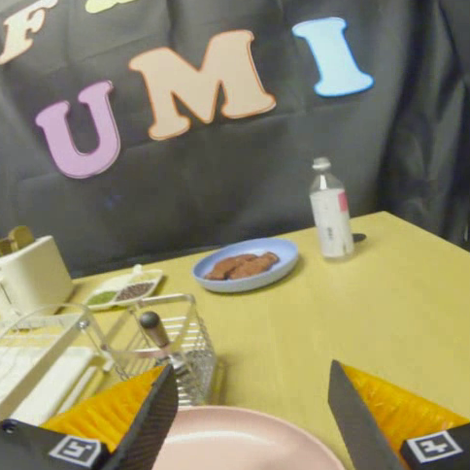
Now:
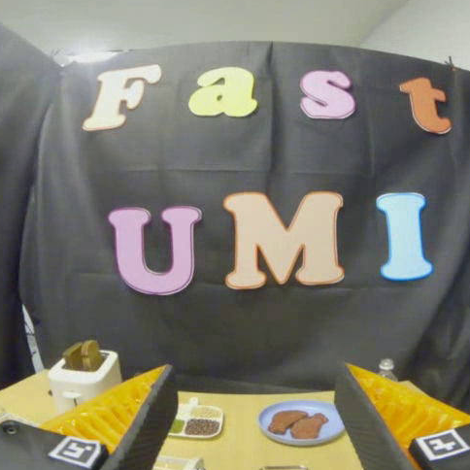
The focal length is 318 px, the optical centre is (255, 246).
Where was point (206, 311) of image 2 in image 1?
[142, 173]
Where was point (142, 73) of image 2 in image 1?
[41, 4]
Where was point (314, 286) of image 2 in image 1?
[245, 119]
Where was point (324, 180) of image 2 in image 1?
[229, 23]
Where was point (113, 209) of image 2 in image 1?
[37, 112]
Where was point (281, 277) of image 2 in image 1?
[205, 116]
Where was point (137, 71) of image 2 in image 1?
[36, 4]
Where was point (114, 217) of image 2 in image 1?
[39, 118]
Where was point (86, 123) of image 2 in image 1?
[1, 58]
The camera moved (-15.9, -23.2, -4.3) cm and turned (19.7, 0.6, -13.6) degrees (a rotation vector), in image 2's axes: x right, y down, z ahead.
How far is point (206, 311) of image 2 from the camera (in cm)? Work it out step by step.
In image 1: (142, 173)
Lens distortion: too large to triangulate
Estimated depth: about 93.7 cm
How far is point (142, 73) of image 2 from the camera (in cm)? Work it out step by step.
In image 1: (41, 4)
Lens distortion: too large to triangulate
Estimated depth: about 103.3 cm
